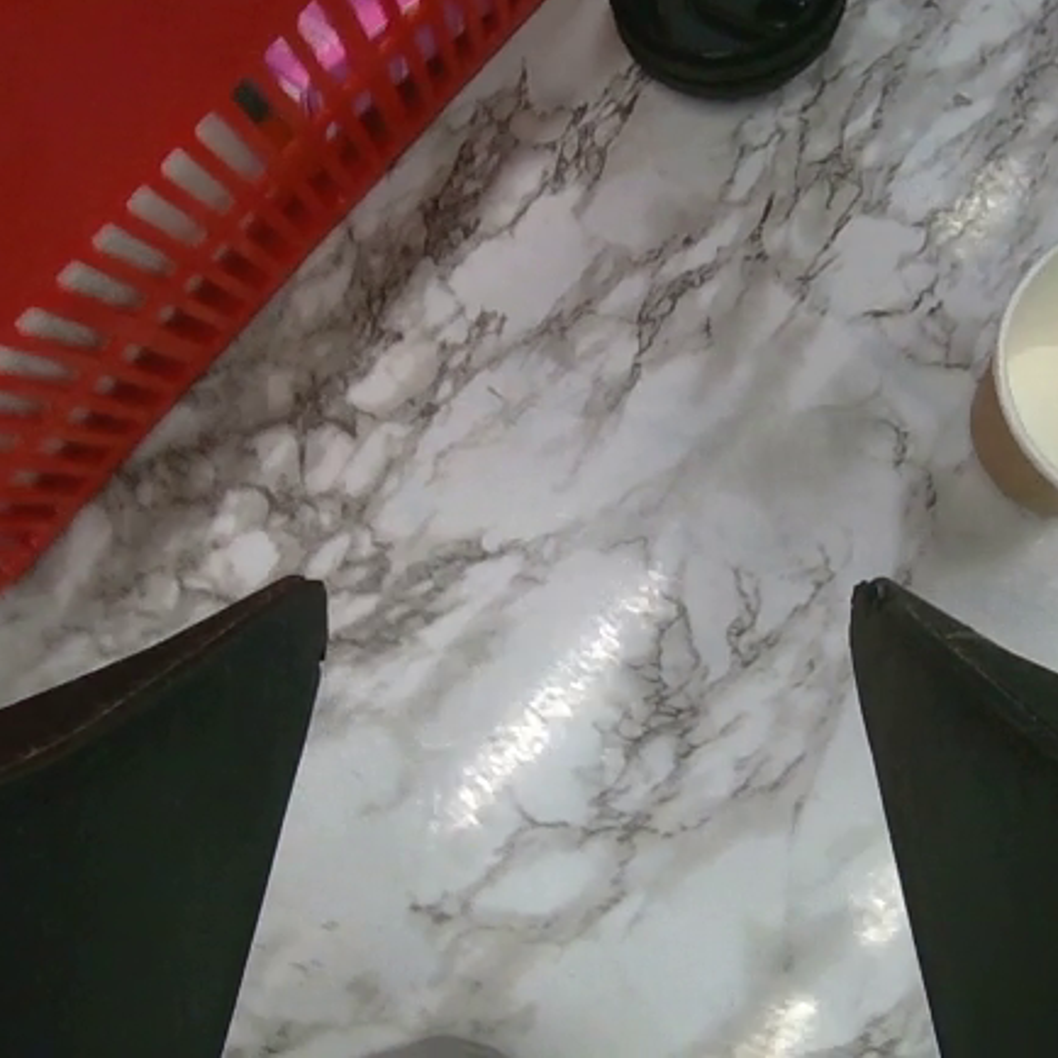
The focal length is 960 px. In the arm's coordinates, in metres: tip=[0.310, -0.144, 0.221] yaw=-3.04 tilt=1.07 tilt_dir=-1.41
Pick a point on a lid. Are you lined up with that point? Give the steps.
Lid: pixel (725, 10)
Where the gripper would land if it went straight down: (675, 642)
Error right in the image ≈ 0.026 m
Error up in the image ≈ 0.231 m
Image right, in the arm's axes = (cos(yaw), sin(yaw)) = (cos(-3.04), sin(-3.04)) = (-0.995, -0.101)
Image up, in the arm's axes = (-sin(yaw), cos(yaw)) = (0.101, -0.995)
Move = error right × image right + error up × image up = 0.026 × (-0.995, -0.101) + 0.231 × (0.101, -0.995) = (-0.003, -0.232) m
New position = tip + move = (0.310, -0.144) + (-0.003, -0.232) = (0.307, -0.376) m
Length of the move = √((-0.003)² + (-0.232)²) = 0.232 m
Lined up (within 0.02 m)? 0.232 ≥ 0.02, so no
